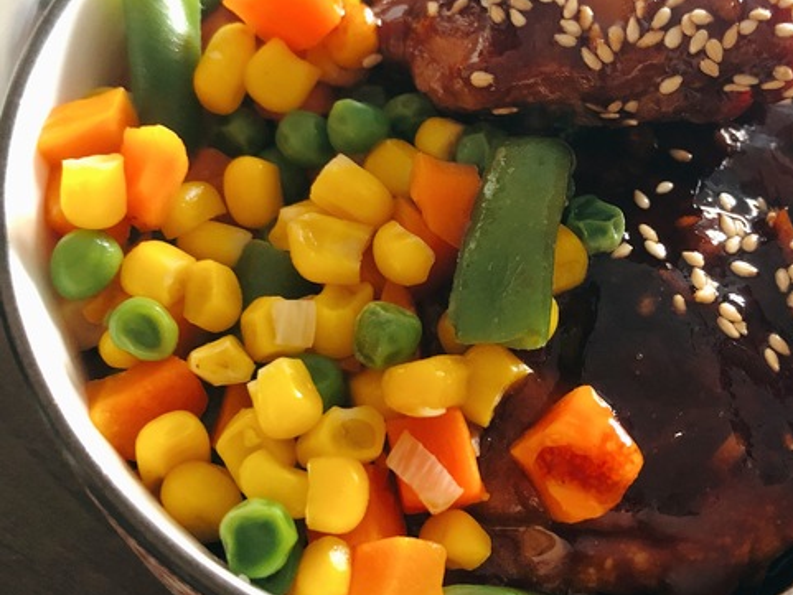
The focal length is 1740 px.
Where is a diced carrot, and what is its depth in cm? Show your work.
Position in the image: (579, 457)
Endpoints: (574, 389), (584, 520)
Span in pixels = √((584 − 574)² + (520 − 389)²) = 131 px
Actual span ≈ 1.6 cm
Distance = focal length × actual span ÷ span in pixels = 1740 × 1.6 ÷ 131 = 21.3 cm
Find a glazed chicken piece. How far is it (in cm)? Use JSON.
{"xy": [716, 346], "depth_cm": 22.3}
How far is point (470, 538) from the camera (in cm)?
21.3
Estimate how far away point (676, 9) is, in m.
0.229
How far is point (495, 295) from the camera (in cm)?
21.9
